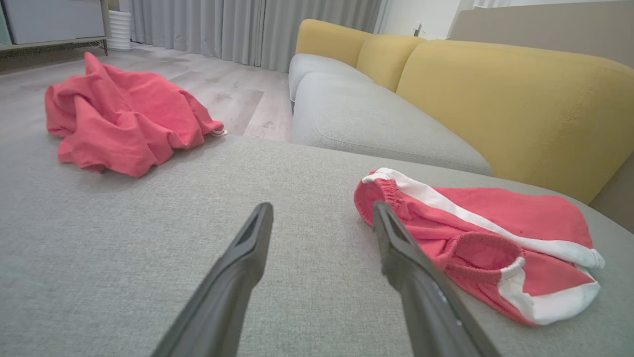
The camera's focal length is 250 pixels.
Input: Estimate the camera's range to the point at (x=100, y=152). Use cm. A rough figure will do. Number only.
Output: 24
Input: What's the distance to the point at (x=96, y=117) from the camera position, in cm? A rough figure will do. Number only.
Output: 25
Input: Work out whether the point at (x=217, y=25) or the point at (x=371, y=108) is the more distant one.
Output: point at (x=217, y=25)
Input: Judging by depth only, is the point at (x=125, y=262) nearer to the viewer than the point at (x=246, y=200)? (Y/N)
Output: Y
